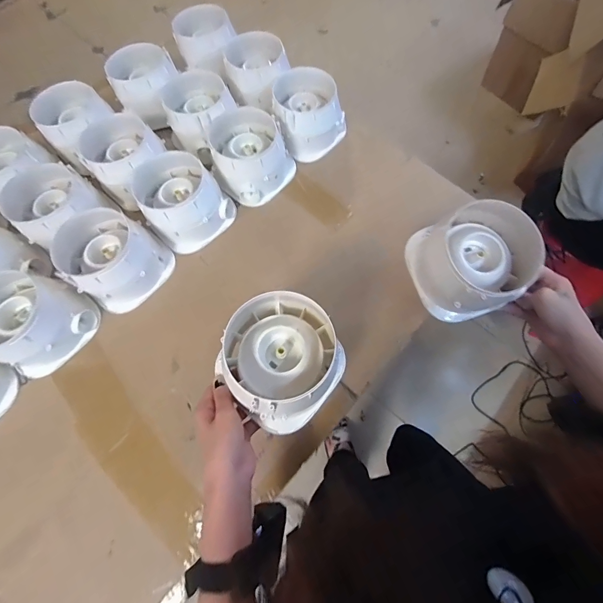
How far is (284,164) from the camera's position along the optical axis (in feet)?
2.017

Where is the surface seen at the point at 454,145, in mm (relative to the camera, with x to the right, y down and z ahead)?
(829, -844, 1732)

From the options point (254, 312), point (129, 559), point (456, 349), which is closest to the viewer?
point (254, 312)

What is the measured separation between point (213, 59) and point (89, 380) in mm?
658

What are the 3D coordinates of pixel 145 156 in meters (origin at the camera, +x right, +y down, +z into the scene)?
(-0.259, -0.247, 0.583)

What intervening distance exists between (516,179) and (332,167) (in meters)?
1.398

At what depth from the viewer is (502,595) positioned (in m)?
0.192

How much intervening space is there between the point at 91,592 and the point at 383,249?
612 mm

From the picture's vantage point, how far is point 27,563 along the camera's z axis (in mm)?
488

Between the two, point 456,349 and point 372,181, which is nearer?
point 372,181

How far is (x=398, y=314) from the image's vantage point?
0.585 meters

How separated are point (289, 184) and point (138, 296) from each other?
32.3cm

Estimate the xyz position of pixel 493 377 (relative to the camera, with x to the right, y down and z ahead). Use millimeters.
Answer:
(768, 297, 1340)

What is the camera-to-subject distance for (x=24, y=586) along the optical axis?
1.584 feet

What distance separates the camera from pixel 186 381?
54.1 centimetres

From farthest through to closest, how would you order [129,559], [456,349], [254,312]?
1. [456,349]
2. [129,559]
3. [254,312]

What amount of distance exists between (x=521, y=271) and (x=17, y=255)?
29.94 inches

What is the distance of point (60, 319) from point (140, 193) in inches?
8.96

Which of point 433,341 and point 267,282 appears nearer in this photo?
point 267,282

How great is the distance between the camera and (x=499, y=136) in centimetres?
175.5

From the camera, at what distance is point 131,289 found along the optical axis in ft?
1.826

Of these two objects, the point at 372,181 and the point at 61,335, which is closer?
the point at 61,335

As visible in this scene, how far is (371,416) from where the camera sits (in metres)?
1.367
